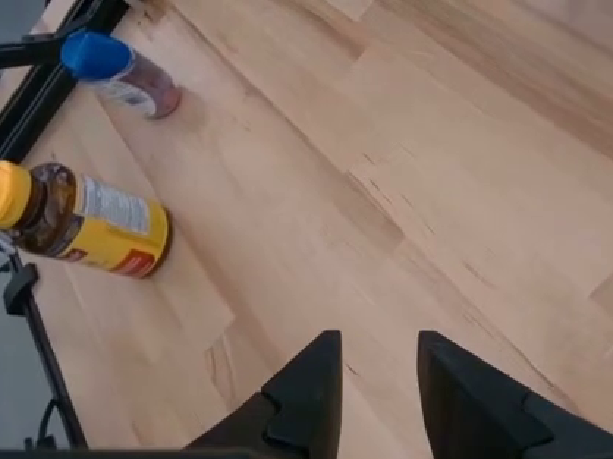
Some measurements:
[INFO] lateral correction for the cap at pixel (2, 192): 24.4 centimetres to the left
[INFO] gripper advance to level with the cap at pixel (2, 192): 22.6 centimetres
